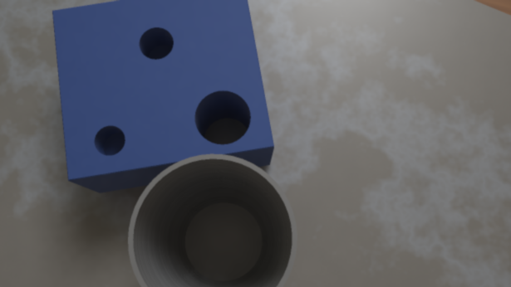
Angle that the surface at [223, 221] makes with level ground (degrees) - 0 degrees
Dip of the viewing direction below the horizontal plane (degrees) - 78 degrees
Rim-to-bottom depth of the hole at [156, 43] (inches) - 0.9 inches
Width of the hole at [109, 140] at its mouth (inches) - 0.6 inches
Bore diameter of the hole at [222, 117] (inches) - 1.2 inches
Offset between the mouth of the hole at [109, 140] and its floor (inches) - 0.7 inches
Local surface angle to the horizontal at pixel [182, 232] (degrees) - 75 degrees
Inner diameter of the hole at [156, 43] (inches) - 0.7 inches
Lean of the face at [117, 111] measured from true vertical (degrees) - 90 degrees
